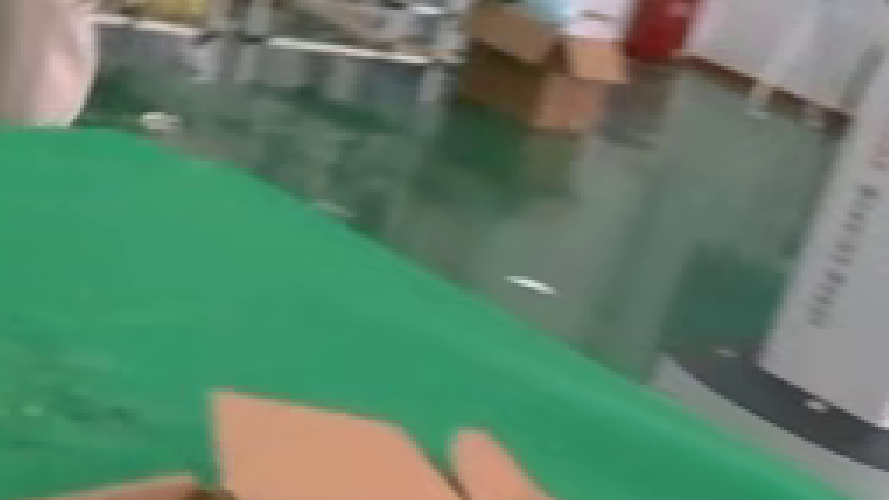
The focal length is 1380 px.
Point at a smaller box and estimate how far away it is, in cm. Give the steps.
Pixel: (544, 75)
Edges: (470, 48), (608, 98)
Apparent size = √((608 - 470)² + (98 - 48)²) = 147 px
Actual size ≈ 61.7 cm
Distance from the camera = focal length · actual size / apparent size = 1380 · 61.7 / 147 = 579.2 cm
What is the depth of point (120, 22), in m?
4.399
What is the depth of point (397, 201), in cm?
400.6
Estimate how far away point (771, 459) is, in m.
0.772
